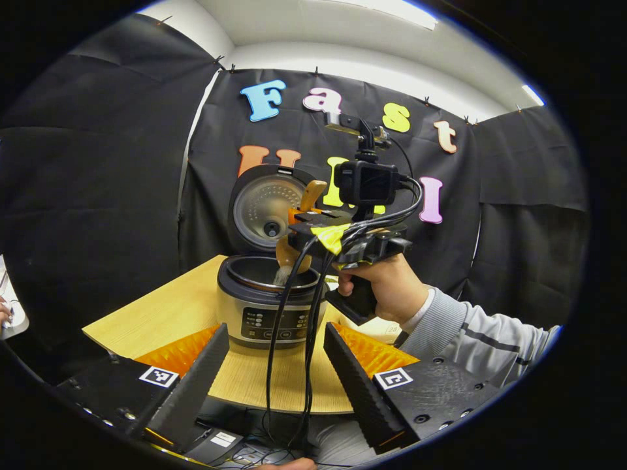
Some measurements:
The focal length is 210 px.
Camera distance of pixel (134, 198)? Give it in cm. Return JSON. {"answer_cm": 61.6}
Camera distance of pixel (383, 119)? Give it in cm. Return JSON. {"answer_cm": 95.2}
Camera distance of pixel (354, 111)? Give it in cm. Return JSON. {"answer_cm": 94.7}
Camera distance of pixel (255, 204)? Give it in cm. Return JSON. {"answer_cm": 45.2}
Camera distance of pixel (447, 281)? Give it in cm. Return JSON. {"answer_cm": 96.1}
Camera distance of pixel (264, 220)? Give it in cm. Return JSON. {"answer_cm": 47.7}
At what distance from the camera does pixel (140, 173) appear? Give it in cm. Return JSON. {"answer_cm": 61.3}
